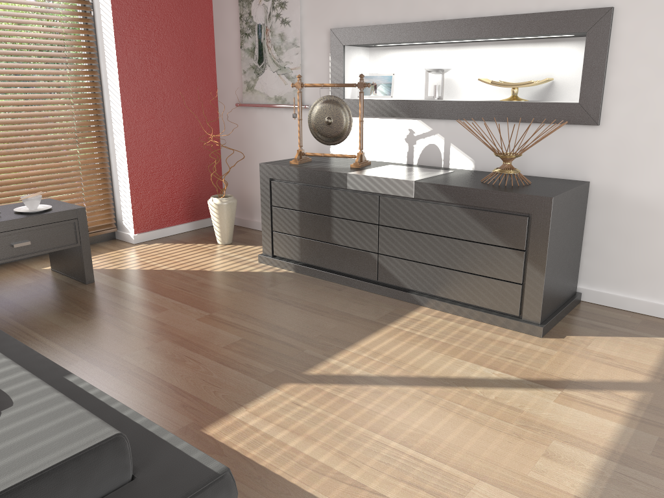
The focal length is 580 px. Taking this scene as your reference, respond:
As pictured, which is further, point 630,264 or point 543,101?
point 543,101

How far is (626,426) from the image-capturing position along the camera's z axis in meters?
1.83

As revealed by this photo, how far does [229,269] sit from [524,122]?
1.82 meters

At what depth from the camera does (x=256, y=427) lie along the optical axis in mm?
1829

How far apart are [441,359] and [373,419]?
52 cm

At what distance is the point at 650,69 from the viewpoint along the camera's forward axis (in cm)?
250

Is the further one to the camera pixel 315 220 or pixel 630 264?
pixel 315 220

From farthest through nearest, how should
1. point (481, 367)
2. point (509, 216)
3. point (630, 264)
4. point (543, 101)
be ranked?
1. point (543, 101)
2. point (630, 264)
3. point (509, 216)
4. point (481, 367)

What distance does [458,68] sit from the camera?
3.31m

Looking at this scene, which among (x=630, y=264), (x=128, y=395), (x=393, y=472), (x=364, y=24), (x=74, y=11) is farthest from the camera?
(x=74, y=11)

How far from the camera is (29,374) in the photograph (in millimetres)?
1532

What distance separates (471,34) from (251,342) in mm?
1897

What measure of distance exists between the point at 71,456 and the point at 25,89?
2.91 metres

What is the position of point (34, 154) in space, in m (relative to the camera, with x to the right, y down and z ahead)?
(-1.82, -0.58, 3.52)

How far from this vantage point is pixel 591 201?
277 cm

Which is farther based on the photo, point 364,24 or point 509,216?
point 364,24

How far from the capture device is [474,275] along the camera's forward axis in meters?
2.62

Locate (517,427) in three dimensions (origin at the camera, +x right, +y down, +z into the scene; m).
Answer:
(0.59, 0.57, 1.82)

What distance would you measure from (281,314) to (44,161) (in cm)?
195

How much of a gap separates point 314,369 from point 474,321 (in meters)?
0.85

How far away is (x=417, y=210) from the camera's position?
2739 millimetres

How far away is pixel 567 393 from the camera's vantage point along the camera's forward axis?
6.63ft

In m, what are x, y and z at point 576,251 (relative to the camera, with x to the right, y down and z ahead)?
(1.15, 0.01, 2.72)
